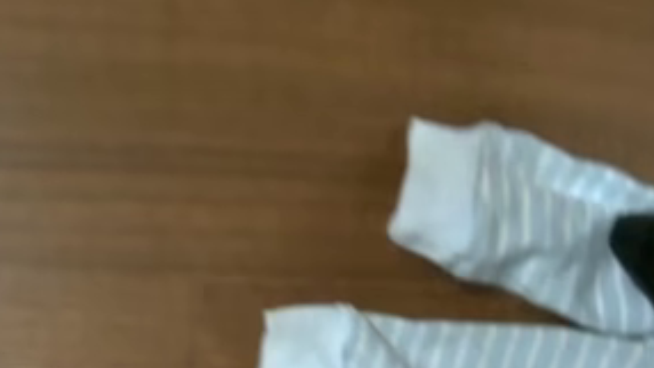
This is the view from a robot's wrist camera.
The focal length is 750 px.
Find the depth of the spot at (321,177). (Unit: centimetres) Format: JSON
Answer: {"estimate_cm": 32.8}
the depth at the spot at (625,200), in centimetres? Format: JSON
Answer: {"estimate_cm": 35.5}
Estimate the camera's range to the spot at (83,332). (Unit: centimetres) Format: JSON
Answer: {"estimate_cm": 28.4}
